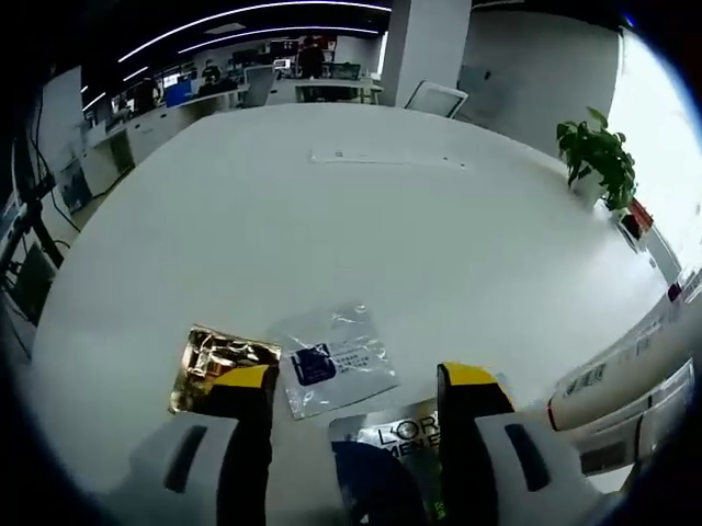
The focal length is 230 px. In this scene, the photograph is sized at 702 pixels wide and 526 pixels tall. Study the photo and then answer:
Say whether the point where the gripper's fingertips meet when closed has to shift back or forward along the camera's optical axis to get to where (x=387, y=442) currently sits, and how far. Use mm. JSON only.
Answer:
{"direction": "back", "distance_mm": 28}

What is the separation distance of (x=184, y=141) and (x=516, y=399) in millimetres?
744

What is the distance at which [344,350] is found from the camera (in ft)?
0.45

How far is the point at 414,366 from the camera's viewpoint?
0.13 metres

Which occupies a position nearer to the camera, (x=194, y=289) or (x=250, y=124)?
(x=194, y=289)

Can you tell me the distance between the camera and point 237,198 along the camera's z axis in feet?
0.78

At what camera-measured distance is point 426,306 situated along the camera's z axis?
0.16m

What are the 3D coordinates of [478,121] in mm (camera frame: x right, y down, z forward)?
(1662, -1915, 2391)

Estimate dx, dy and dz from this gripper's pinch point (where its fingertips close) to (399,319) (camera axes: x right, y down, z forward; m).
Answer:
(0.033, -0.011, 0.031)

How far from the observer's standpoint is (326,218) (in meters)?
0.22

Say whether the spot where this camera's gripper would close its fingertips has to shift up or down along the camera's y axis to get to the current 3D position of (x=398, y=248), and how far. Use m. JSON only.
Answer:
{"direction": "up", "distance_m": 0.063}

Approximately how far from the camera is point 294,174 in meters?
0.28

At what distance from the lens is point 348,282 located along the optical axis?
17.3 cm

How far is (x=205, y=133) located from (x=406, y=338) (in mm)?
657

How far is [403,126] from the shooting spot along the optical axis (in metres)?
0.53

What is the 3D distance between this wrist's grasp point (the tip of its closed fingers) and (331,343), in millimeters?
19

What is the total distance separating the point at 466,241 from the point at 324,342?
17.2 centimetres

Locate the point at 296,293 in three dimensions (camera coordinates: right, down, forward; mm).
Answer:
(-42, 22, 162)

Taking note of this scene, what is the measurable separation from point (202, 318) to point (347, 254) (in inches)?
4.95

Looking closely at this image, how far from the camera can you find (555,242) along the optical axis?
0.25 m

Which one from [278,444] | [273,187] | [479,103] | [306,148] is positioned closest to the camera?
[278,444]

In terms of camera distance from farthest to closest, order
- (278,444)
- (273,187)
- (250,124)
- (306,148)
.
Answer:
(250,124)
(306,148)
(273,187)
(278,444)

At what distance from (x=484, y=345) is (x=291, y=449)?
14.4cm

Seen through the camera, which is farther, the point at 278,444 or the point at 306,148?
the point at 306,148

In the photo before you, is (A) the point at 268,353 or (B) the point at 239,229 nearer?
(A) the point at 268,353

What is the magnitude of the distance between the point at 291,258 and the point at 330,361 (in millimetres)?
90

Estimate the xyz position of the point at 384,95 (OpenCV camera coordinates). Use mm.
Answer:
(346, -2032, 2288)
